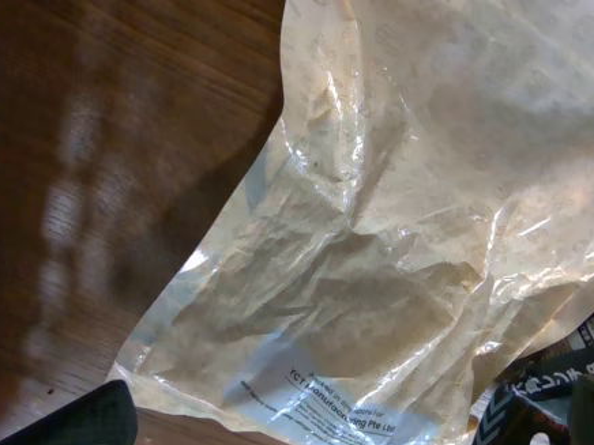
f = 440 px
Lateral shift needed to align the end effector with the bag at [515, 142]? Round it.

About 0.05 m right.

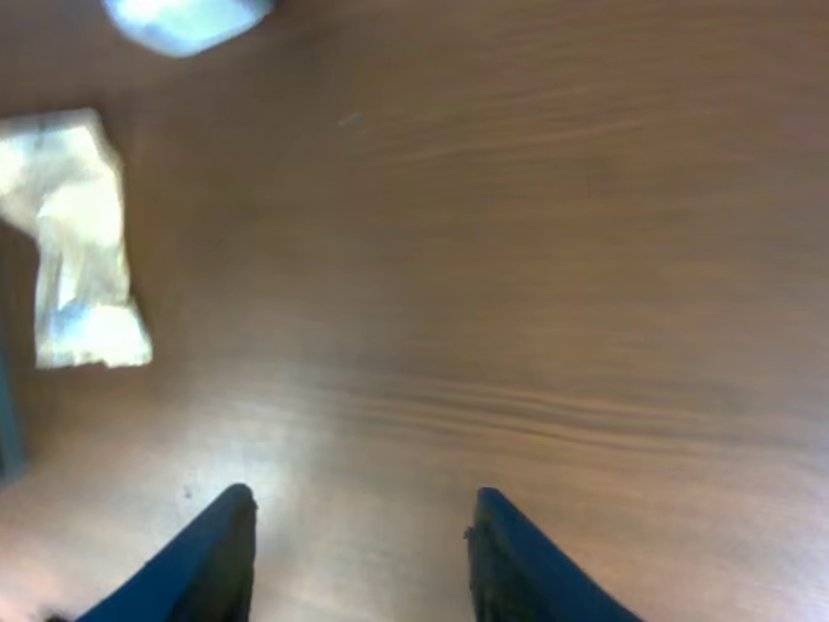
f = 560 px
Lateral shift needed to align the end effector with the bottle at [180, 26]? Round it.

About 0.13 m left.

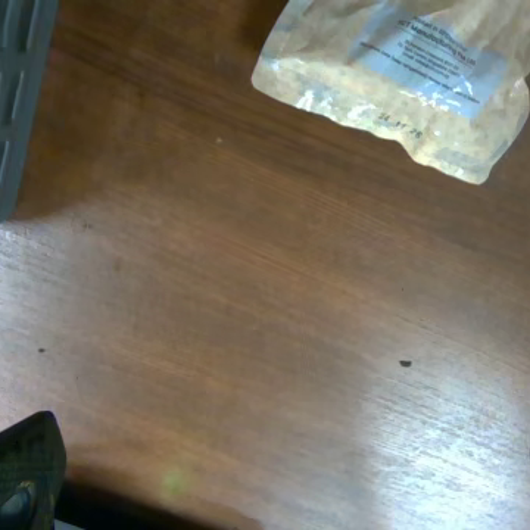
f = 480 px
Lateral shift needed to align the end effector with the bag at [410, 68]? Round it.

About 0.05 m right.

